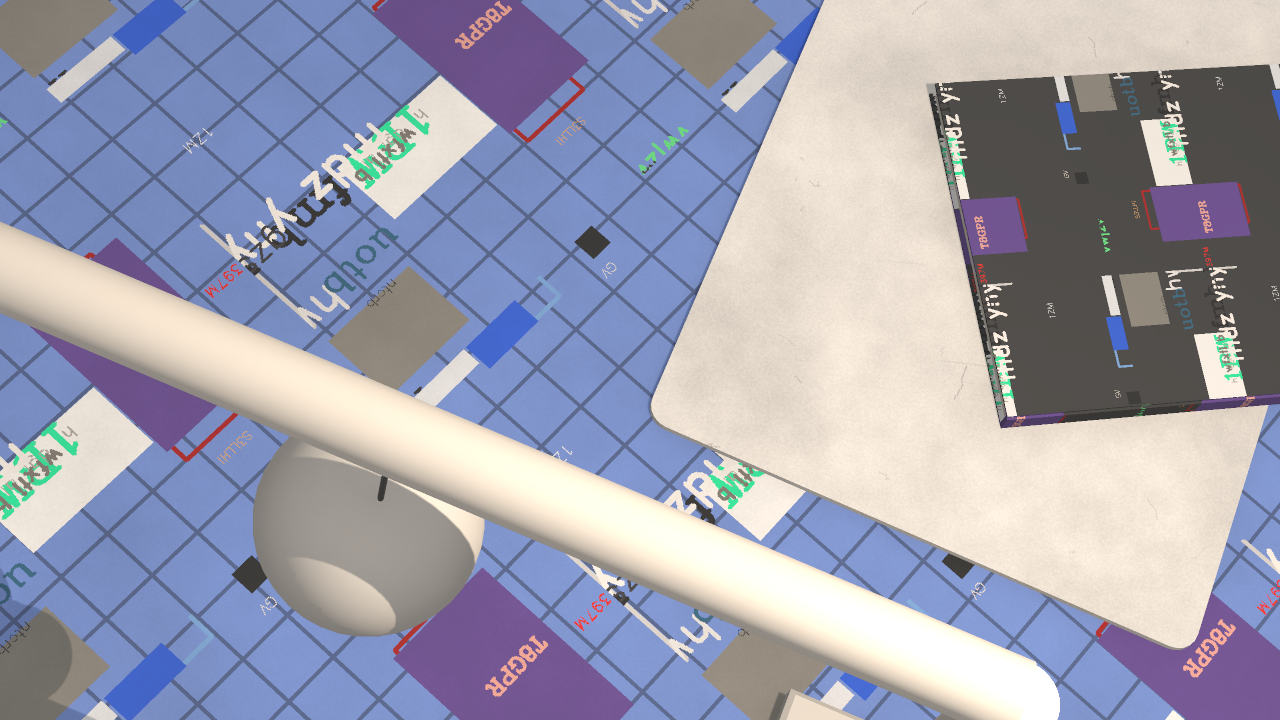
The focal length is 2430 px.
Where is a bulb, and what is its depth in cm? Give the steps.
Location: (358, 544)
Endpoints: (253, 509), (455, 595)
Span in the image = sqrt((455 - 253)**2 + (595 - 509)**2) = 220 px
True span ~ 5.3 cm
Depth = focal length * true span / span in the image = 2430 * 5.3 / 220 = 58.5 cm
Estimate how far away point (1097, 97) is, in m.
0.943
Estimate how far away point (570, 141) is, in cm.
91.2
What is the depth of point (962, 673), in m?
0.527
